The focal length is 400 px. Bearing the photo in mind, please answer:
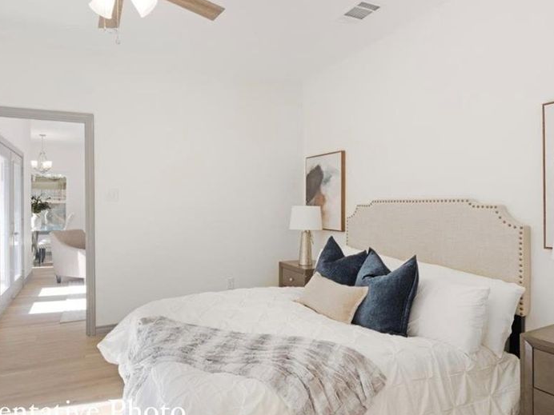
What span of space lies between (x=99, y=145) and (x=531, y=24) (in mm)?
3426

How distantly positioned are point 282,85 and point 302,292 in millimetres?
2572

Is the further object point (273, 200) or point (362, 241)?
point (273, 200)

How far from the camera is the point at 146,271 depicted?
3945 millimetres

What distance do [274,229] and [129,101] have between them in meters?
2.08

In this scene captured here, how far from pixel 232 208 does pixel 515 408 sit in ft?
9.75

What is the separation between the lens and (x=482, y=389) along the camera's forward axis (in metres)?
2.13

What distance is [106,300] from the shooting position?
3766 mm

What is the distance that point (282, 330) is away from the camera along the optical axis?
226cm

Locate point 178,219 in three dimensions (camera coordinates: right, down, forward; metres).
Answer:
(-1.02, 0.12, 4.09)

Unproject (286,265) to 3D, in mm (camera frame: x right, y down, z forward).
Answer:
(89, 596, 4133)

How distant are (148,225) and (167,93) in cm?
135

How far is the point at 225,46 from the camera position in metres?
3.53

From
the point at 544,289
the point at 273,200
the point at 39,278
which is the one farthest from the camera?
the point at 39,278

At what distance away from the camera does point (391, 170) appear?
11.1ft

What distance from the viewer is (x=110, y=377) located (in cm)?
283

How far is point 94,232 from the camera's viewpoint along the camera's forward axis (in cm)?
369

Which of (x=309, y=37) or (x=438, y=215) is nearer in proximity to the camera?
(x=438, y=215)

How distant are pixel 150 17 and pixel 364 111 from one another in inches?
77.6

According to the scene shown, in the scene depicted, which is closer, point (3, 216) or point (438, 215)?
point (438, 215)

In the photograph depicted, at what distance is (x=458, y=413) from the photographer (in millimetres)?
2023

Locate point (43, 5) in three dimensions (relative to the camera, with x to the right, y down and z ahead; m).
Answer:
(-1.64, -1.43, 2.71)

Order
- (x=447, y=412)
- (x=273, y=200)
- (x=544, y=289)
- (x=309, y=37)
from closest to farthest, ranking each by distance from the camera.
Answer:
1. (x=447, y=412)
2. (x=544, y=289)
3. (x=309, y=37)
4. (x=273, y=200)
